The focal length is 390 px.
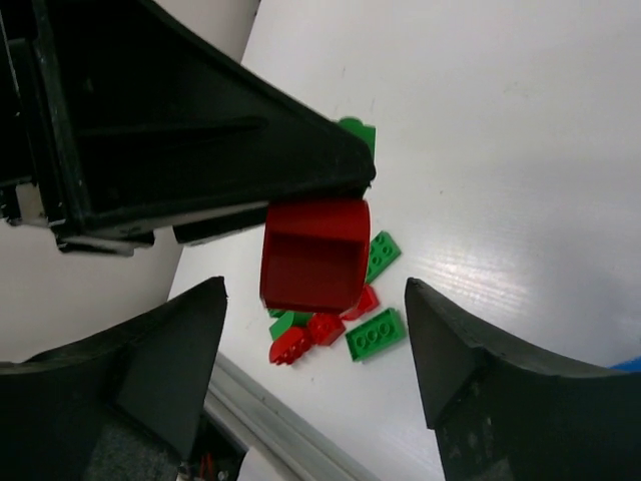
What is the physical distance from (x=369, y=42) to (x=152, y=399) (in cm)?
52.4

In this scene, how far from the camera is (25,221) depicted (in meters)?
0.098

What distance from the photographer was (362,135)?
5.16 inches

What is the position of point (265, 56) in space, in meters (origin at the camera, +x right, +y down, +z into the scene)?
(-0.112, -0.320, 0.692)

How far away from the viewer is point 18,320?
2.071ft

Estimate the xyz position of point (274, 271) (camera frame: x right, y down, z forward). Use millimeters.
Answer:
(-17, 10, 120)

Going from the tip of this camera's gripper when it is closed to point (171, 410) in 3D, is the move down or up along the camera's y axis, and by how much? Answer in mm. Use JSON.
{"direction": "down", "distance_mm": 25}

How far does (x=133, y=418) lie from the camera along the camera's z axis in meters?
0.082

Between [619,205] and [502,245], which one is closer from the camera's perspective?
[619,205]

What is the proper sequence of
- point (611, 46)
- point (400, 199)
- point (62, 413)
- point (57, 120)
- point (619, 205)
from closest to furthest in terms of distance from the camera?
point (62, 413) → point (57, 120) → point (619, 205) → point (611, 46) → point (400, 199)

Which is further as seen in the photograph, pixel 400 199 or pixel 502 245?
pixel 400 199

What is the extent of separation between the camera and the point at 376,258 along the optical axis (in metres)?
0.416

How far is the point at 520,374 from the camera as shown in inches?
2.46

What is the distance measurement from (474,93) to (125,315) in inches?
27.53

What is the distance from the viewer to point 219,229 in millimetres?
165

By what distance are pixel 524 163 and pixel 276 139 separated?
0.291 m

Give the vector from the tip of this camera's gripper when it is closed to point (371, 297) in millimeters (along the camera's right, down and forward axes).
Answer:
(49, 42, 259)

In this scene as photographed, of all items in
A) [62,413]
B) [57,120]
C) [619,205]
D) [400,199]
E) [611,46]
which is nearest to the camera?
[62,413]

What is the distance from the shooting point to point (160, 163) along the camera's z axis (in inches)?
4.23

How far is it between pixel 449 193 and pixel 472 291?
3.84 inches

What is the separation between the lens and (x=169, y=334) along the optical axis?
9.9 centimetres

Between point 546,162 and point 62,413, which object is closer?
point 62,413

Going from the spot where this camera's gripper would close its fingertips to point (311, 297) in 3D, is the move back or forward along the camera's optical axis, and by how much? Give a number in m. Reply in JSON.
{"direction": "back", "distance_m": 0.025}

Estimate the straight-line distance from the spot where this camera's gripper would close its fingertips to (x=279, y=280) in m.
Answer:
0.030

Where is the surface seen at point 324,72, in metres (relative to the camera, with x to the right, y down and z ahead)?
(-0.008, -0.238, 0.565)

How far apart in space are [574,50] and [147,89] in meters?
0.362

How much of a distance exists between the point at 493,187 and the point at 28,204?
1.122 ft
